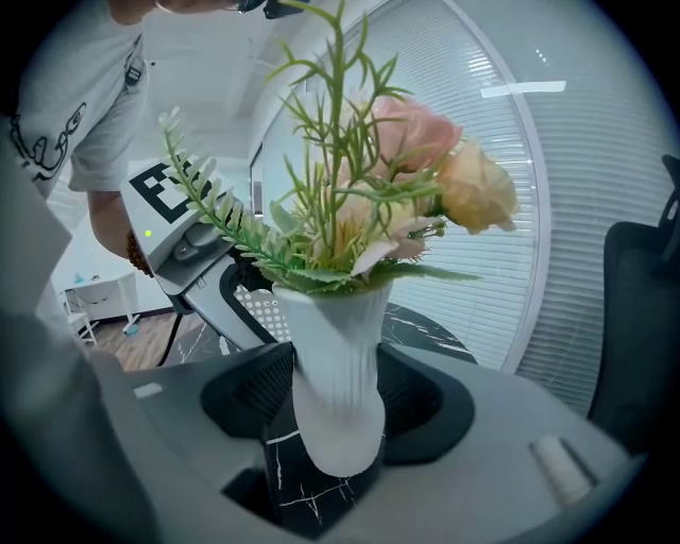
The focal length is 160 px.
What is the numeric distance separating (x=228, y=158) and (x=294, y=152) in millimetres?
2301

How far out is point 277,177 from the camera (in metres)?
1.384

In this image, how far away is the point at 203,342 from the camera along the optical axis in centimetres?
37.3

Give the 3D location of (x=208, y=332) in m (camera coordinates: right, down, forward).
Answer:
(-0.434, 0.212, 0.429)

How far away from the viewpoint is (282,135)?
48.17 inches

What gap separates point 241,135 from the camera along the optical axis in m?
2.271

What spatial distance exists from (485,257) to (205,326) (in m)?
0.924

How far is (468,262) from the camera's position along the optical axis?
401 mm

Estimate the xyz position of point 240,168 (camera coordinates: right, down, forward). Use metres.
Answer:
(-1.809, -1.848, 2.404)

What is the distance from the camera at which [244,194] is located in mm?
2545

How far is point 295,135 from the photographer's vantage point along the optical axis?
1013 millimetres

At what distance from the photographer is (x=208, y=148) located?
1978 millimetres

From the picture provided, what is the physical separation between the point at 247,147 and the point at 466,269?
12.232 feet

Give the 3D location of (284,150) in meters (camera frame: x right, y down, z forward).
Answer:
(-0.490, -1.063, 1.209)

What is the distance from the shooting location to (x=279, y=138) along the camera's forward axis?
126.4 cm
